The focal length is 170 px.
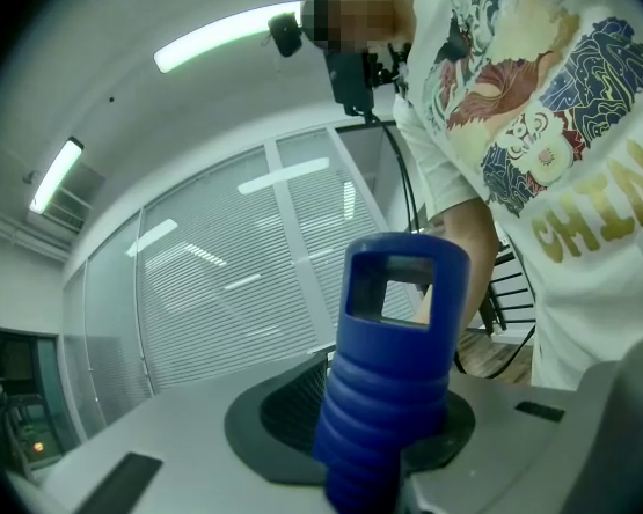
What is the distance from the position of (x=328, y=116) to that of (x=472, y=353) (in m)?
3.52

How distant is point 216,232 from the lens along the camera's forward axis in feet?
3.68

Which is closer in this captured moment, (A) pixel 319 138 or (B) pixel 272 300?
(B) pixel 272 300

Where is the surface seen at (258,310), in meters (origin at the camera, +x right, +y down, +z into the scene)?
(-0.345, 0.290, 0.920)

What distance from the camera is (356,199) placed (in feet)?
3.55

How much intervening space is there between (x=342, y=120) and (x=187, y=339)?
6.665 feet

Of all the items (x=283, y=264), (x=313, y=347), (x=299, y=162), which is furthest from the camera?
(x=299, y=162)

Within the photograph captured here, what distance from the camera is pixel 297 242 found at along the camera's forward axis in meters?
1.02

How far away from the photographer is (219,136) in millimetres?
1450

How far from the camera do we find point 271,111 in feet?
4.84

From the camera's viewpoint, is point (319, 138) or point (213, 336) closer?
point (213, 336)

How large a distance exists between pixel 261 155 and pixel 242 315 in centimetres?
120.6

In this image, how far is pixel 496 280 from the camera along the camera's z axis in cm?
177.3

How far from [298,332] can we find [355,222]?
703 millimetres

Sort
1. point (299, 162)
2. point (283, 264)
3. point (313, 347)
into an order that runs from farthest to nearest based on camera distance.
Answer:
point (299, 162) > point (283, 264) > point (313, 347)

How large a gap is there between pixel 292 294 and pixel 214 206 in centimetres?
89.1

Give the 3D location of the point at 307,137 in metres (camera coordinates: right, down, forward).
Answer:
(-0.136, -1.002, 1.330)

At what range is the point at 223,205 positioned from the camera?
3.903 ft

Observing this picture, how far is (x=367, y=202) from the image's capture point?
106.4cm

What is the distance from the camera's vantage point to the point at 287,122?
1.40 m

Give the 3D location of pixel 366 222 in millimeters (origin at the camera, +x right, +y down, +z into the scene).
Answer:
(270, -209, 1027)

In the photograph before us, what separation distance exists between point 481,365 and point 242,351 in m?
2.68

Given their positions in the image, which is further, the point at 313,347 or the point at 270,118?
the point at 270,118
